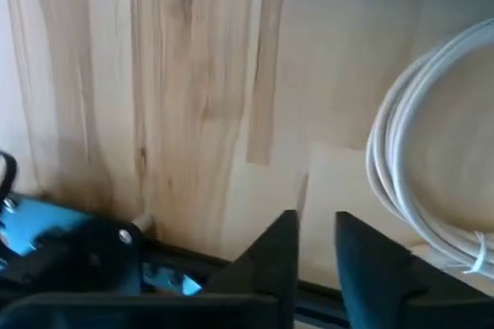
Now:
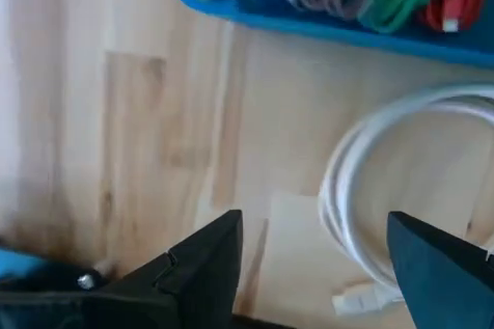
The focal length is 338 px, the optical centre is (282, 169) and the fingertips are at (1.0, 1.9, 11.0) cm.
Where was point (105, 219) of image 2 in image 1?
[141, 175]
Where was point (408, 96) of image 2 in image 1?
[480, 23]
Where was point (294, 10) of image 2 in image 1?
out of view
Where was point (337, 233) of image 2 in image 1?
[387, 191]
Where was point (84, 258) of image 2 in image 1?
[124, 214]
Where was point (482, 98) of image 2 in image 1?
out of view
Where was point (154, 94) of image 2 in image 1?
[182, 38]
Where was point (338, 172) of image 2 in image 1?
[390, 123]
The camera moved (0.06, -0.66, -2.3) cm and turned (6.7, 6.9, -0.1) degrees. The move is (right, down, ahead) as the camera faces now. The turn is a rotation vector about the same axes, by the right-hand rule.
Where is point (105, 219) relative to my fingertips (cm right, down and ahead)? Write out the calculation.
In image 1: (141, 175)
Lens distortion: small
With the camera's turn undone = (141, 175) rotated by (-6.7, -6.9, 0.1) degrees = (89, 216)
Parallax in x = 89 - 105 = -16 px
Pixels from centre = 89 - 282 = -193 px
Depth = (focal length * move right - pixels from centre * move ahead) / parallax = (338 * 0.06 - (-193) * (-2.3)) / (-16) = (20.28 - 443.9) / (-16) = -423.62 / (-16) = 26.5 cm
Right of the camera = (x - centre x) * depth / focal length = (105 - 282) * 26.5 / 338 = -13.9 cm
Down from the camera = (y - centre y) * depth / focal length = (219 - 169) * 26.5 / 338 = 3.9 cm
From the fingertips = (right, down, depth) - fingertips = (-13.9, 3.9, 26.5) - (1.0, 1.9, 11.0) = (-14.9, 2.0, 15.5) cm
Is that point where the fingertips would close? no
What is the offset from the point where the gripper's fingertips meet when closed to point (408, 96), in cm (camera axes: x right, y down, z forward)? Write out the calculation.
In image 1: (480, 23)
Lens distortion: small
With the camera's turn undone = (480, 23) rotated by (-6.7, -6.9, 0.1) degrees = (422, 75)
Parallax in y = 75 - 96 = -21 px
Pixels from centre = 75 - 169 = -94 px
Depth = (focal length * move down - pixels from centre * move ahead) / parallax = (338 * (-0.66) - (-94) * (-2.3)) / (-21) = (-223.08 - 216.2) / (-21) = -439.28 / (-21) = 20.9 cm
Right of the camera = (x - centre x) * depth / focal length = (408 - 282) * 20.9 / 338 = 7.8 cm
Down from the camera = (y - centre y) * depth / focal length = (96 - 169) * 20.9 / 338 = -4.5 cm
From the fingertips = (right, down, depth) - fingertips = (7.8, -4.5, 20.9) - (1.0, 1.9, 11.0) = (6.8, -6.4, 9.9) cm
Is that point where the fingertips would close? no
